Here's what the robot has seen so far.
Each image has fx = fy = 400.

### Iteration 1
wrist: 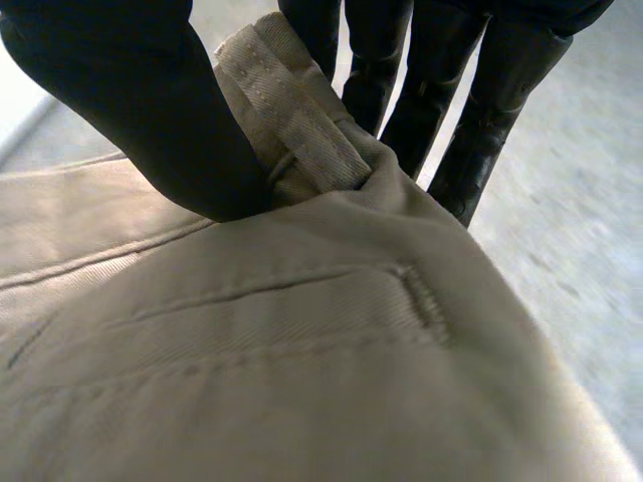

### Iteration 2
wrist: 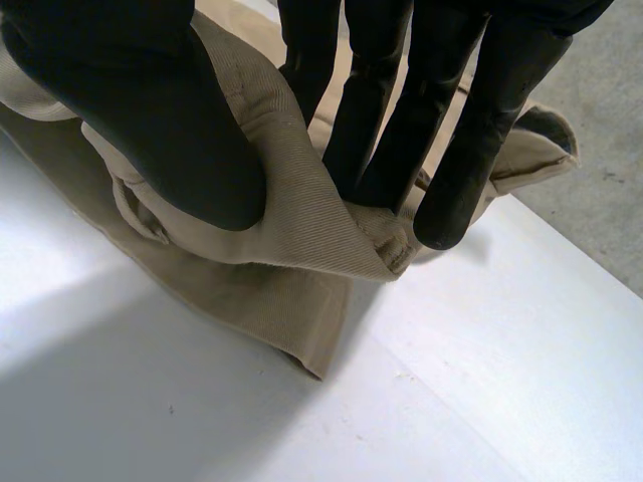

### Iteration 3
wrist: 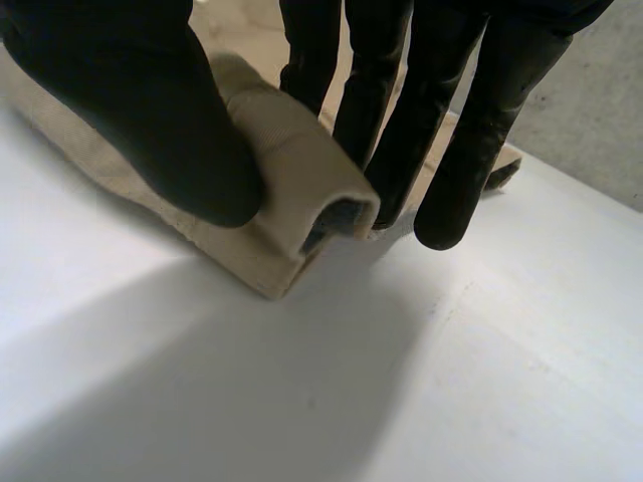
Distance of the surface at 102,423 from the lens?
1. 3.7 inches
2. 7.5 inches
1. 3.7 inches
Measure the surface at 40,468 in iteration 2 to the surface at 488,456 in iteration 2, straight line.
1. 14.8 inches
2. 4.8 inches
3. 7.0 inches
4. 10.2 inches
3. 7.0 inches
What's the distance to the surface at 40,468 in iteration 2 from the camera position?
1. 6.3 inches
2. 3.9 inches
2. 3.9 inches
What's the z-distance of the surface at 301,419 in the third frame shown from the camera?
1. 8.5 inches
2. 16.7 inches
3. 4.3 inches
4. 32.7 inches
3. 4.3 inches
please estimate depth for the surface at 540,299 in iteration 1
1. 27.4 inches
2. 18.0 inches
1. 27.4 inches
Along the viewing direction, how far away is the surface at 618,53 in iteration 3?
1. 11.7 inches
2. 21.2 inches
2. 21.2 inches
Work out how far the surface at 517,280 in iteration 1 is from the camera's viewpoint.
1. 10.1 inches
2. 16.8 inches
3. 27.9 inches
3. 27.9 inches
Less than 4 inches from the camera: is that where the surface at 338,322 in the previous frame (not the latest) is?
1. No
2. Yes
1. No
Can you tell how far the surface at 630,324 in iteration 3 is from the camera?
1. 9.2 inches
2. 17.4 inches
1. 9.2 inches
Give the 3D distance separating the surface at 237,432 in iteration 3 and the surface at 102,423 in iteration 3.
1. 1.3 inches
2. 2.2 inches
1. 1.3 inches
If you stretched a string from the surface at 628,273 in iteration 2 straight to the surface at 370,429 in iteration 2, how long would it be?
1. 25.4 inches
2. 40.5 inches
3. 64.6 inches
1. 25.4 inches
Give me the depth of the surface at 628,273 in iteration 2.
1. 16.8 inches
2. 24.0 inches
2. 24.0 inches
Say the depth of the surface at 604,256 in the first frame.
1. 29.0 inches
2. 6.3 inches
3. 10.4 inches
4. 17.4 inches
1. 29.0 inches
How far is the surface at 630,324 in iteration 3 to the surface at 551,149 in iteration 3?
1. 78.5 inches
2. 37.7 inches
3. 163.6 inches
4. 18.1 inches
4. 18.1 inches
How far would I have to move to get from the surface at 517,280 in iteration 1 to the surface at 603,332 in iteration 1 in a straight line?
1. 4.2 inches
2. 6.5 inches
2. 6.5 inches
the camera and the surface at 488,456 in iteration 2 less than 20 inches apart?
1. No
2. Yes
2. Yes
